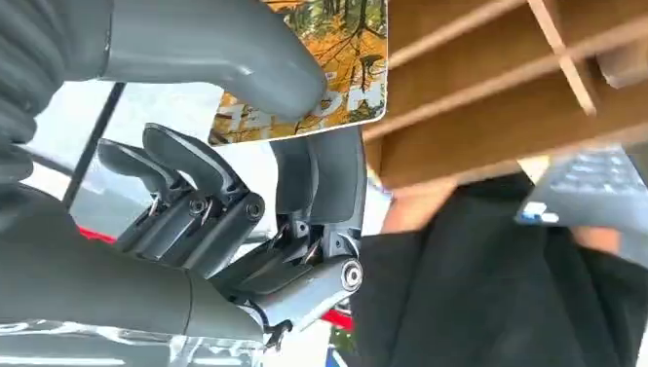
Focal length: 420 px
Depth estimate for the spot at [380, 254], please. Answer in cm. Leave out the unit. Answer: 72.3
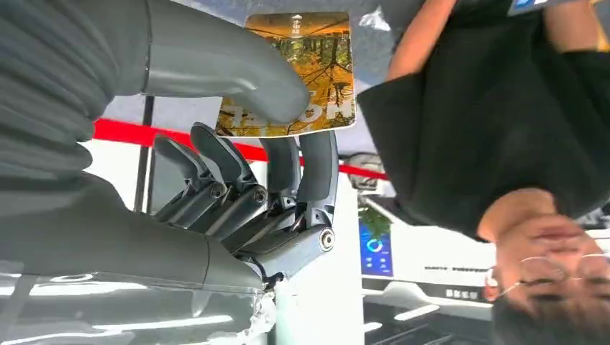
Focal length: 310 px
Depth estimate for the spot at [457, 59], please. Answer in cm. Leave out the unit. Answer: 61.2
